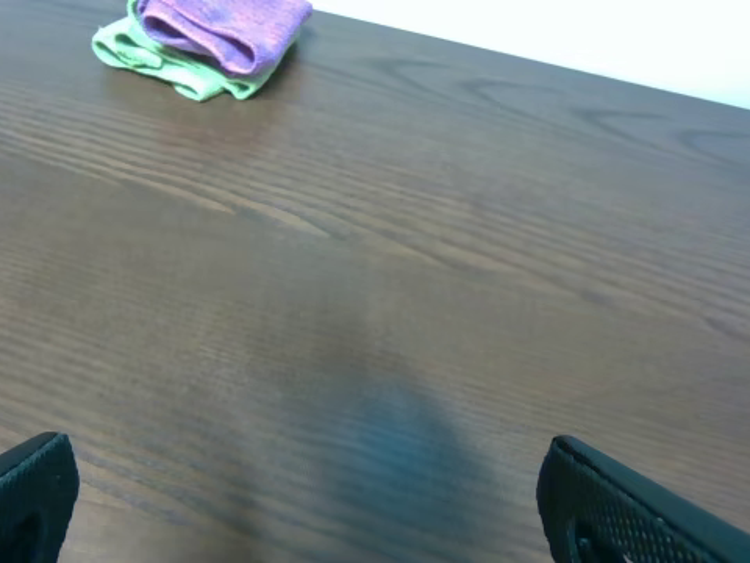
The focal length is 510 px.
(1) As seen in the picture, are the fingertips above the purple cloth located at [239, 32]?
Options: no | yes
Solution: no
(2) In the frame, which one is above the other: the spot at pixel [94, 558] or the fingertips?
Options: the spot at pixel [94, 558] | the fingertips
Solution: the fingertips
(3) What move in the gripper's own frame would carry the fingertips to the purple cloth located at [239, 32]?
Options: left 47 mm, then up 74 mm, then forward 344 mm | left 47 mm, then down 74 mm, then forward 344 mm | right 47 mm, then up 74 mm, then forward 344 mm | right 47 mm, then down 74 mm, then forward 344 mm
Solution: left 47 mm, then up 74 mm, then forward 344 mm
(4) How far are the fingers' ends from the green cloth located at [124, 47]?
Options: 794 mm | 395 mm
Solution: 395 mm
